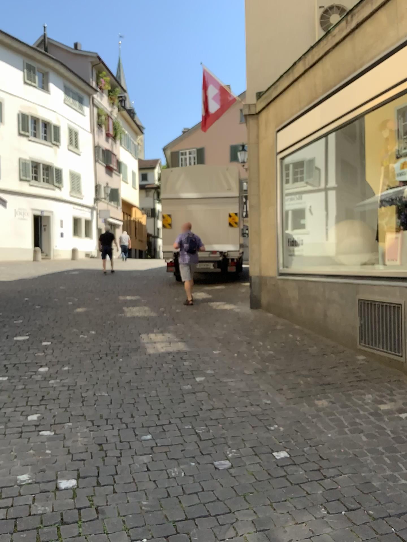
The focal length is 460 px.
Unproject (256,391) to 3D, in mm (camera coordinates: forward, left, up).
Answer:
(4113, -471, -1106)

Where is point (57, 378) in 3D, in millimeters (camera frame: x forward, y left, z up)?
(4387, 1417, -1057)

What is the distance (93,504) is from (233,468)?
87 cm

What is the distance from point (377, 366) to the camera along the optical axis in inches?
188

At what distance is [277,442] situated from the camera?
10.4ft

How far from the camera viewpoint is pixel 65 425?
11.0 ft

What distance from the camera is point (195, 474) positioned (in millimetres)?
2729

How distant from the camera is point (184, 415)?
3.59 m

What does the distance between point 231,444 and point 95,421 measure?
3.47 feet

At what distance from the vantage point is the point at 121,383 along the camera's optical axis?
14.2 ft

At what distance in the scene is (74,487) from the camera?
2.54 m

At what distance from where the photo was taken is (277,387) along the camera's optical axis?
4.22 m

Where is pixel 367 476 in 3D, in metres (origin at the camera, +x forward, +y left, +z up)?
(2.73, -0.97, -1.24)

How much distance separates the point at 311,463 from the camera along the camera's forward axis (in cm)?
287
